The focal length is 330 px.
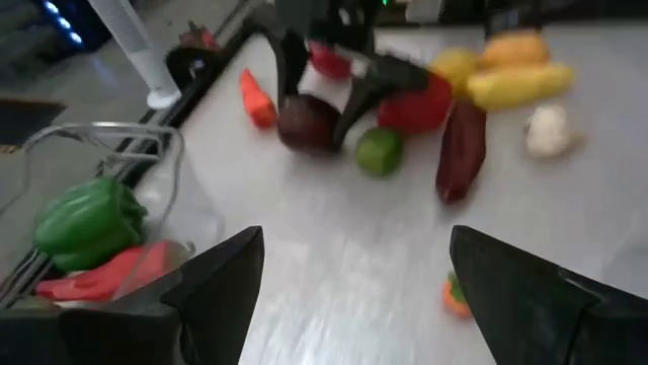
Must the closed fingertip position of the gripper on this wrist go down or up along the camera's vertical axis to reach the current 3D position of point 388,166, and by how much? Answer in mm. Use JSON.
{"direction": "up", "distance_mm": 38}

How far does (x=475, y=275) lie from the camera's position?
91 millimetres

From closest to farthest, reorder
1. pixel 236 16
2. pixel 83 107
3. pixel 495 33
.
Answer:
pixel 495 33, pixel 83 107, pixel 236 16

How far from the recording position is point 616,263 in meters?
0.249

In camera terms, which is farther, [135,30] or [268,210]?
[135,30]

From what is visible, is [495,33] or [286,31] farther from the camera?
[495,33]

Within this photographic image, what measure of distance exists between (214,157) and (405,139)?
0.761 feet

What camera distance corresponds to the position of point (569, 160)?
314 mm

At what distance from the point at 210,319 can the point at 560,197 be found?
32.3 centimetres

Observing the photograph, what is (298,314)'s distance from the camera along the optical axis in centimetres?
26.6

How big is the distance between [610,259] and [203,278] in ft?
1.009

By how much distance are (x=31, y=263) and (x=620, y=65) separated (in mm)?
675

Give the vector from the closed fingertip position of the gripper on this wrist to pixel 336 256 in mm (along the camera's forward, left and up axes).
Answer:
(185, 2, -44)

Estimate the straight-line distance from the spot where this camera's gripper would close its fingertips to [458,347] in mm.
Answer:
176

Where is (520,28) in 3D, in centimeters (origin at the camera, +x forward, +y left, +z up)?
(39.9, -23.8, 19.2)

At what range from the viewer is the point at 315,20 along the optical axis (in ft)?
0.850

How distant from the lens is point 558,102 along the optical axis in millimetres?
364

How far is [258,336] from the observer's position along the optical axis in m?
0.261

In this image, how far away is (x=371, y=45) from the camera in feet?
0.988

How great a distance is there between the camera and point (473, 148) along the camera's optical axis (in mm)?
304

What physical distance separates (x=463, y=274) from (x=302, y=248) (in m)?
0.219

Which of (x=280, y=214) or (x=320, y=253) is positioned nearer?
(x=320, y=253)

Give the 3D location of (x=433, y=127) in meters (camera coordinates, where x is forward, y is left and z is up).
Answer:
(0.351, -0.114, 0.062)

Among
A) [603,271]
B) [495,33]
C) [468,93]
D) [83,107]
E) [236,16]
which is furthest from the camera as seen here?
[236,16]

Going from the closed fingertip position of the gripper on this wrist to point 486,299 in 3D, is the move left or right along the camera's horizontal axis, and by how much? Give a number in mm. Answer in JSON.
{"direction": "right", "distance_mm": 32}

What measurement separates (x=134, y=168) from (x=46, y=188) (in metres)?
2.058

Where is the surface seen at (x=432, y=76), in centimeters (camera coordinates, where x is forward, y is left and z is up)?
(35.1, -11.4, 11.7)
